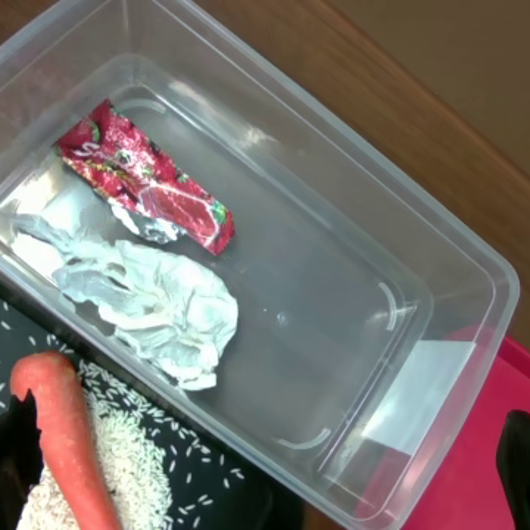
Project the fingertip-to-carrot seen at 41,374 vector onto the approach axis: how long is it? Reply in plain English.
Looks like 15.4 centimetres.
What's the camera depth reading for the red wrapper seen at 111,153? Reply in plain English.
Around 34.4 centimetres.
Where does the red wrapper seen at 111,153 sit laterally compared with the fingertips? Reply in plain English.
It's 11.5 centimetres to the left.
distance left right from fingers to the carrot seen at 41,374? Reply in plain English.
13.5 centimetres to the left to line up with the carrot seen at 41,374.
